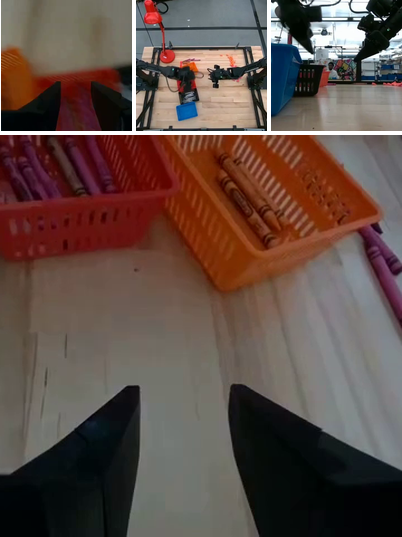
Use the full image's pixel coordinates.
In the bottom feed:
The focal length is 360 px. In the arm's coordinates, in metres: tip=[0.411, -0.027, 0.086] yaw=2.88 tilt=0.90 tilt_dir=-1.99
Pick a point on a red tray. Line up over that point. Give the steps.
Red tray: pixel (74, 218)
Going straight down, the gripper lands at: (138, 458)
Offset right in the picture ≈ -0.046 m
Offset up in the picture ≈ 0.115 m
Picture right, in the arm's axes = (cos(yaw), sin(yaw)) = (cos(2.88), sin(2.88)) = (-0.966, 0.259)
Picture up, in the arm's axes = (-sin(yaw), cos(yaw)) = (-0.259, -0.966)
Move = offset right * picture right + offset up * picture up = -0.046 * (-0.966, 0.259) + 0.115 * (-0.259, -0.966) = (0.015, -0.123) m
Target = tip + move = (0.411, -0.027) + (0.015, -0.123) = (0.426, -0.150) m
Length of the move = sqrt(0.015^2 + (-0.123)^2) = 0.124 m
Lined up before moving (within 0.02 m)? 0.124 >= 0.02, so no
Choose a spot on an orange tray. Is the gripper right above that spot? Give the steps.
Orange tray: pixel (298, 212)
Going straight down, the gripper lands at: (138, 458)
Offset right in the picture ≈ 0.117 m
Offset up in the picture ≈ 0.183 m
Picture right, in the arm's axes = (cos(yaw), sin(yaw)) = (cos(2.88), sin(2.88)) = (-0.966, 0.259)
Picture up, in the arm's axes = (-sin(yaw), cos(yaw)) = (-0.259, -0.966)
Move = offset right * picture right + offset up * picture up = 0.117 * (-0.966, 0.259) + 0.183 * (-0.259, -0.966) = (-0.160, -0.146) m
Target = tip + move = (0.411, -0.027) + (-0.160, -0.146) = (0.251, -0.173) m
Length of the move = sqrt((-0.160)^2 + (-0.146)^2) = 0.217 m
Lined up (within 0.02 m)? 0.217 >= 0.02, so no
